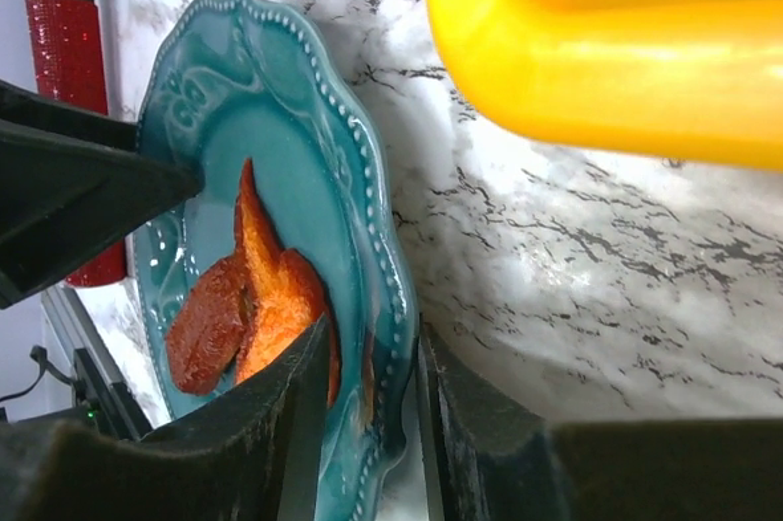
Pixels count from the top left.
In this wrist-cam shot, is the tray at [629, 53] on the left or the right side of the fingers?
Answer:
Right, no doubt.
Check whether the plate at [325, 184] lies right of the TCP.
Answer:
No
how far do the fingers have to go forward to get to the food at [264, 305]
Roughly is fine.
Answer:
About 1 in along the axis.
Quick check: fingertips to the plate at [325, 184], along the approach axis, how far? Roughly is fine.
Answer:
2 in in the pointing direction.
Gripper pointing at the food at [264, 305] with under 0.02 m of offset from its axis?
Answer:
No
